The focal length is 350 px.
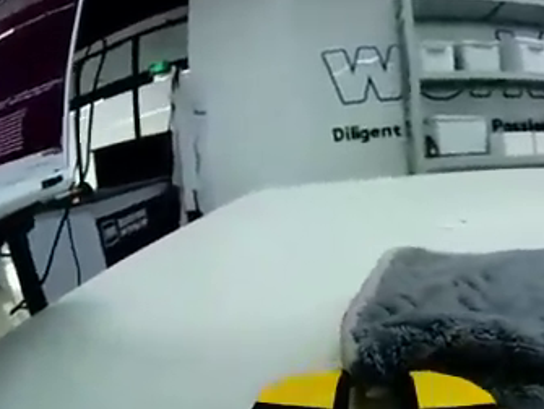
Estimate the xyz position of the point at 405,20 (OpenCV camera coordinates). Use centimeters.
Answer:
(72.8, -113.6, 175.7)

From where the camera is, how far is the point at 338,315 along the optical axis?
0.244 m

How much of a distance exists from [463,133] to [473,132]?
7.5cm

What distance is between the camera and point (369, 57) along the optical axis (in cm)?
245.4

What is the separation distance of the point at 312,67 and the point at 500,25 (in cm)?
162.4

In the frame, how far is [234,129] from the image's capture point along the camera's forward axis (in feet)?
8.855

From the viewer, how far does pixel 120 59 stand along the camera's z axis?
140.77 inches

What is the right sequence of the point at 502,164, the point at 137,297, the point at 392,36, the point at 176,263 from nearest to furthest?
the point at 137,297 < the point at 176,263 < the point at 502,164 < the point at 392,36

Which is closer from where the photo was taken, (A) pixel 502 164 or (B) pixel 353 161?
(A) pixel 502 164

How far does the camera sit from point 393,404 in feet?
0.413

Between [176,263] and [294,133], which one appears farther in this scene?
[294,133]

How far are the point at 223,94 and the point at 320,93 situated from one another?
776mm

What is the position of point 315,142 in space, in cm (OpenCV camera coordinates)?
(33.3, -49.1, 266.4)

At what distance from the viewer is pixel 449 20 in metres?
2.198

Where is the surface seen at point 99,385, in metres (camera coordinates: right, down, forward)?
(-0.129, 0.117, 0.193)

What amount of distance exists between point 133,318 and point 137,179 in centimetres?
357.4

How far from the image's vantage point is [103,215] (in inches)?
77.04

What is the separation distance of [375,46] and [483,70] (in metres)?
0.919

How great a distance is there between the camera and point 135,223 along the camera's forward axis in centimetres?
224.9

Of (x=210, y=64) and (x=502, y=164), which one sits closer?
(x=502, y=164)

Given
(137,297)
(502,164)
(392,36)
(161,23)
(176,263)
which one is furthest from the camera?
(161,23)

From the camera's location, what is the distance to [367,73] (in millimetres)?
2480

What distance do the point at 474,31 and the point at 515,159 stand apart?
120.7 cm
